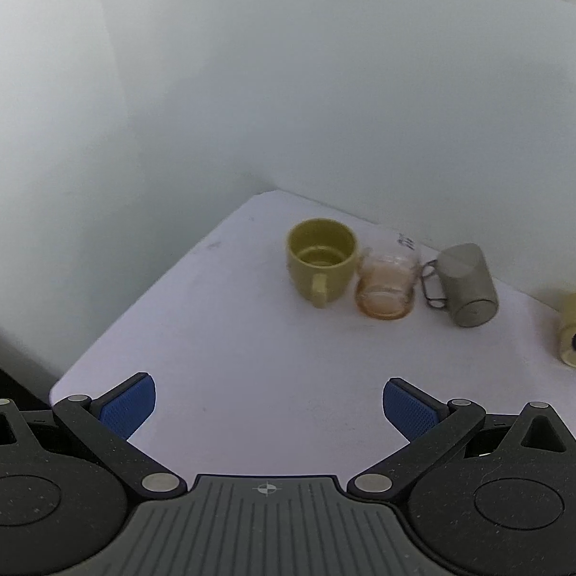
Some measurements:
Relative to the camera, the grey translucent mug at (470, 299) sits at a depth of 36.7 cm.
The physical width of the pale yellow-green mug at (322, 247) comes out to 7.8 cm.
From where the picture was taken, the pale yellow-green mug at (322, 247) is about 45.9 cm away.
